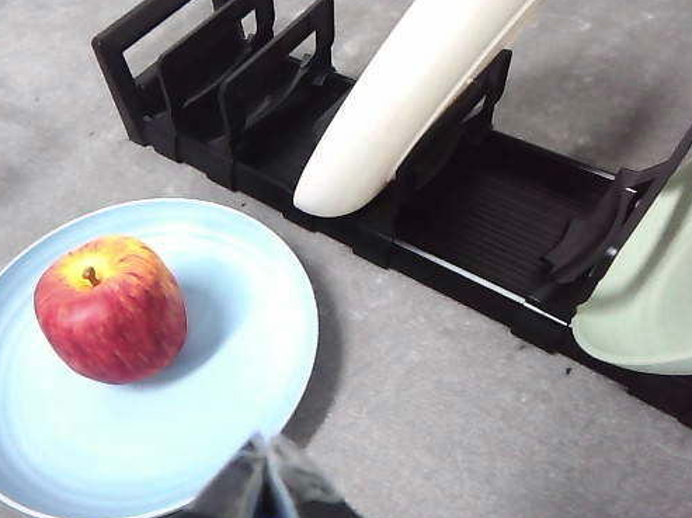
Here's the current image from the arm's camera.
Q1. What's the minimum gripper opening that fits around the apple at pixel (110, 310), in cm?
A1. about 6.6 centimetres

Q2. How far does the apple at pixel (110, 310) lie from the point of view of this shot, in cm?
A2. about 28.9 centimetres

